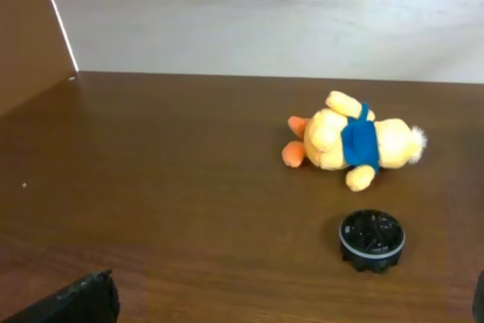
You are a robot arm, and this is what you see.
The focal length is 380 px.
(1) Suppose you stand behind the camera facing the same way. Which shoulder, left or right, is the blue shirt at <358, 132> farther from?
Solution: left
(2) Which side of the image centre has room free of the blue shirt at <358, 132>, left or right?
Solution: left
